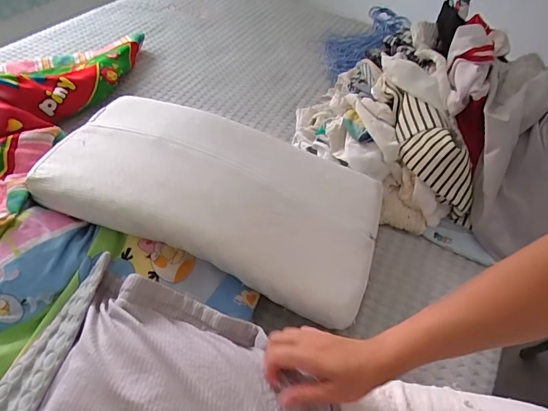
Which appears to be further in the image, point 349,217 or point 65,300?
point 349,217

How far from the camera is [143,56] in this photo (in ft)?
4.01

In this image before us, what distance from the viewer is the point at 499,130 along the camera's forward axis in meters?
0.72

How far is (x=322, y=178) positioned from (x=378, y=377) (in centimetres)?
39.5

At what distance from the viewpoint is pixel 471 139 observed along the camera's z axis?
77.0 centimetres

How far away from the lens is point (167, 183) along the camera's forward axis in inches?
25.52

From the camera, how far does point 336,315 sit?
0.62m

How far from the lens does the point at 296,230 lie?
0.66 metres

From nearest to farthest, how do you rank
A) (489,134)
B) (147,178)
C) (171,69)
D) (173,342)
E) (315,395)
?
(315,395), (173,342), (147,178), (489,134), (171,69)

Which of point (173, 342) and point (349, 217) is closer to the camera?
point (173, 342)

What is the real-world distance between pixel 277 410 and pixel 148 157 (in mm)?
445

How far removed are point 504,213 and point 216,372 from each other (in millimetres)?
588

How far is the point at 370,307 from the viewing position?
2.318ft

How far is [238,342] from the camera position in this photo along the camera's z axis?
55.4 centimetres

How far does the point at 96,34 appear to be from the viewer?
133.4 centimetres

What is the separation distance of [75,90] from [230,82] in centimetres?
40.9

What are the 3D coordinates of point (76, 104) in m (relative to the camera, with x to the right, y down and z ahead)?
(-0.477, -0.244, 0.979)

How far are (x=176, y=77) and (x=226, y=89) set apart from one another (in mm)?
152

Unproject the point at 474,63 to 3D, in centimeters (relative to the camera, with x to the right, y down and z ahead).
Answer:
(37.2, -26.3, 75.4)

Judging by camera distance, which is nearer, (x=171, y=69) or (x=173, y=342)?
(x=173, y=342)

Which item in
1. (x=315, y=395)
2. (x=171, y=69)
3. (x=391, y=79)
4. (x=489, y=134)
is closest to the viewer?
(x=315, y=395)

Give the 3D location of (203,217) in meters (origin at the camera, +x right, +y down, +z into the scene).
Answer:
(-0.107, 0.018, 0.613)

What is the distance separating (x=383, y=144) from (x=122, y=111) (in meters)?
0.51
